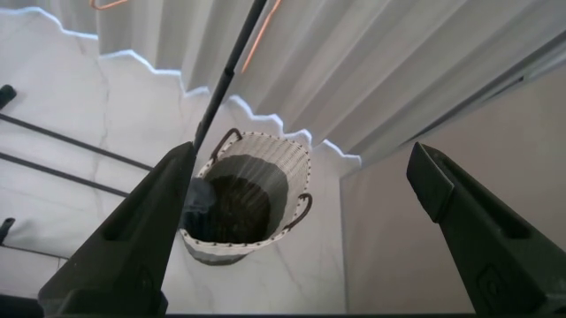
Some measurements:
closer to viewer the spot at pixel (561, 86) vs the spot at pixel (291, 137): The spot at pixel (561, 86).
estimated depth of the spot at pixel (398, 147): 5.3 ft.
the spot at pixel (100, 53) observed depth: 4.4 ft.
